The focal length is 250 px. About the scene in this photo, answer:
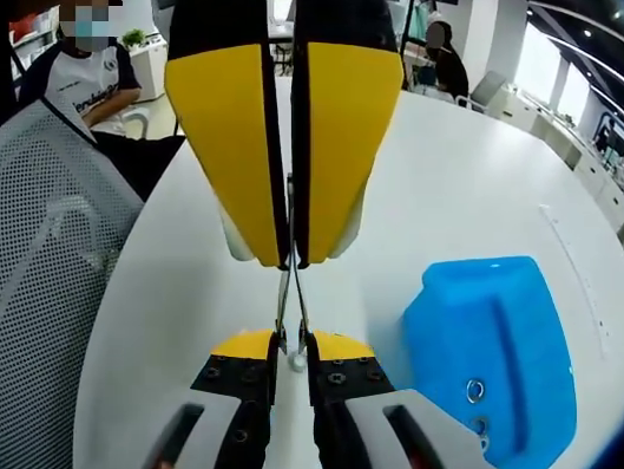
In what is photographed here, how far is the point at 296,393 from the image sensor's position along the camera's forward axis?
0.13 meters

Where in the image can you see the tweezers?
[284, 288]

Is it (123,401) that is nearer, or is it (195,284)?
(123,401)

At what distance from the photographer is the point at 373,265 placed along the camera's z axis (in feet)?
0.64

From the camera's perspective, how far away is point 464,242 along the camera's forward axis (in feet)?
0.73

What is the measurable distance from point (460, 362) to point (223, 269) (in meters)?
0.19

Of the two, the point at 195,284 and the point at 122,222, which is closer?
the point at 195,284

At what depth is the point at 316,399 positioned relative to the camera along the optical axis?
0.225ft

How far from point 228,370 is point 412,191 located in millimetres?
258

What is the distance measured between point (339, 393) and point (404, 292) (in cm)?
13.2

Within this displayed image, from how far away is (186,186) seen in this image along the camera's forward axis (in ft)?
0.78

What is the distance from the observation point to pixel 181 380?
4.73 inches

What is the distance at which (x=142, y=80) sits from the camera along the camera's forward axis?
2.10m

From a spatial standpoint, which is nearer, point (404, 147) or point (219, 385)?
point (219, 385)

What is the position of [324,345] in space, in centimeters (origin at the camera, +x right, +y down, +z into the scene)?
(0.6, 4.4, 9.3)

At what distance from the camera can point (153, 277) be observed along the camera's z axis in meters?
0.16

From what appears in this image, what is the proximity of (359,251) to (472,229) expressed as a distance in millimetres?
144

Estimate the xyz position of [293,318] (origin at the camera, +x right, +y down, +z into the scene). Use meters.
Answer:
(-0.012, 0.056, 0.160)
